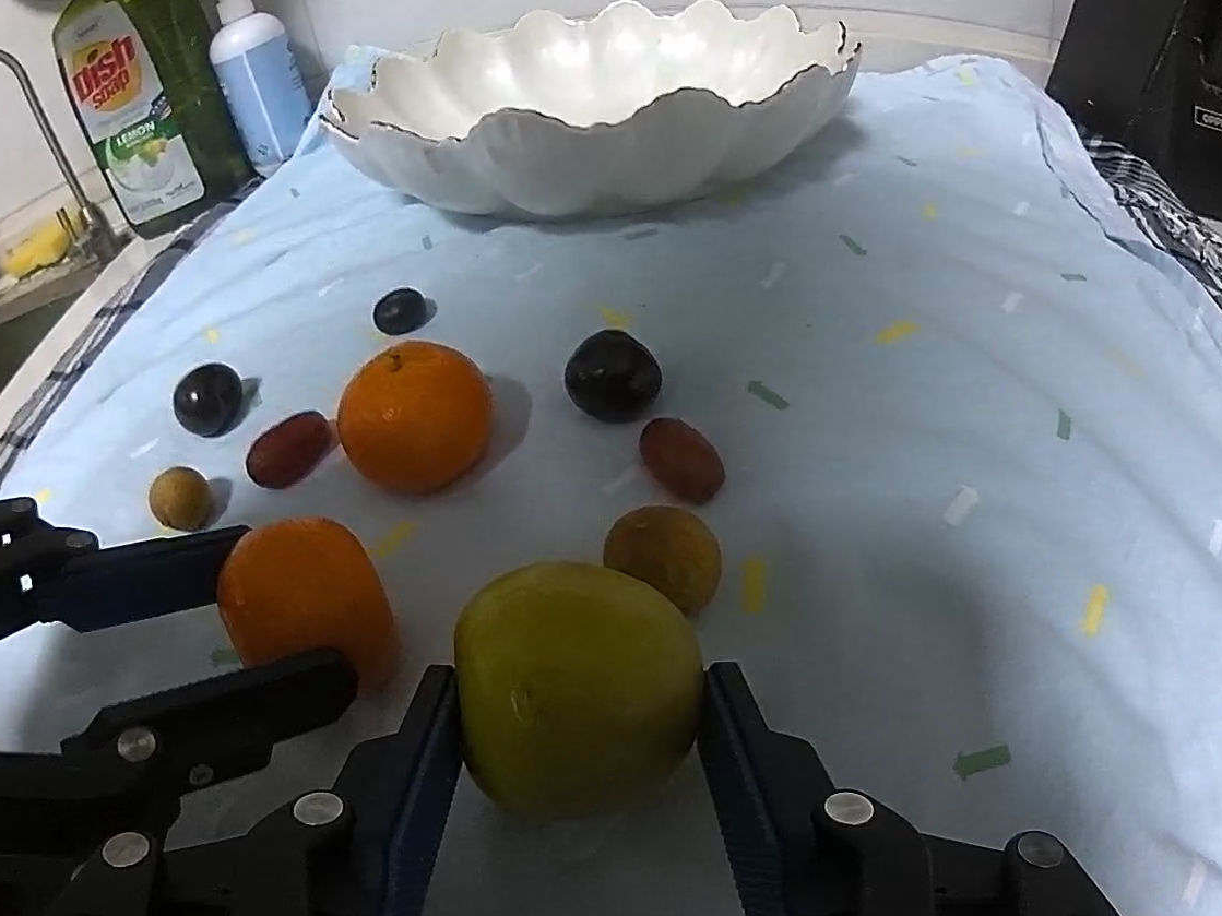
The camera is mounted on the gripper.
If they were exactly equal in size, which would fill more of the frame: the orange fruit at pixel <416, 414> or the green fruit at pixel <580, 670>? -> the green fruit
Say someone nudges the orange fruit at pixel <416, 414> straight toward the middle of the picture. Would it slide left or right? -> right
